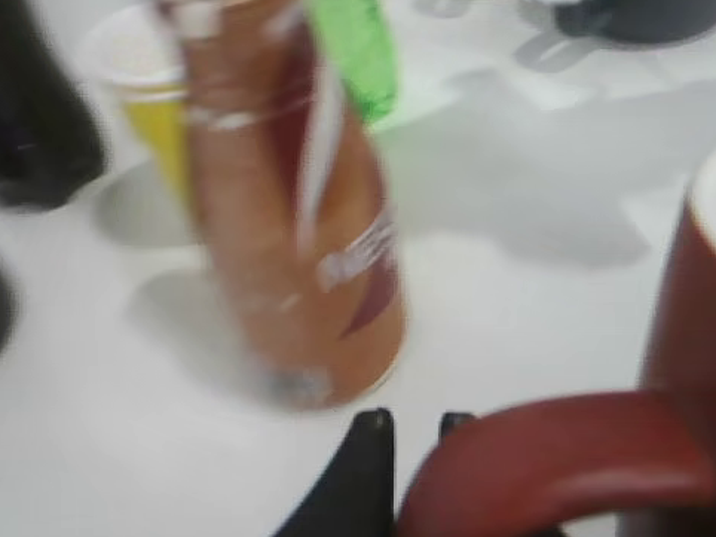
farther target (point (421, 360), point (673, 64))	point (673, 64)
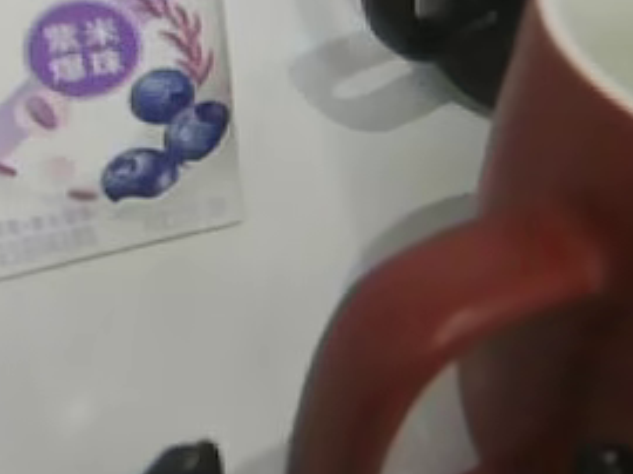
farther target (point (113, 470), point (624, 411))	point (113, 470)
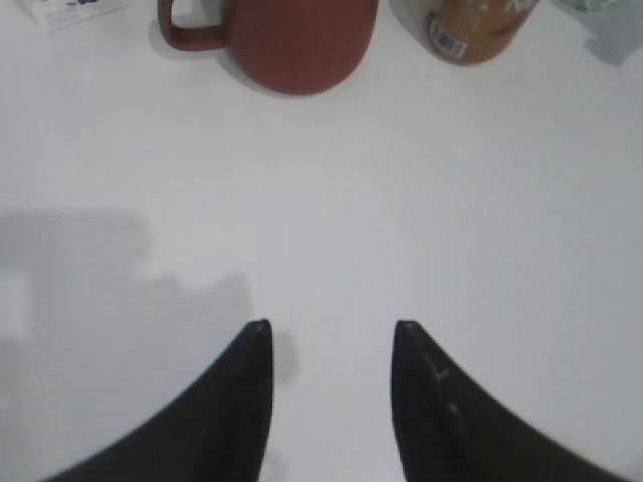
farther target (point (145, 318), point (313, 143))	point (313, 143)
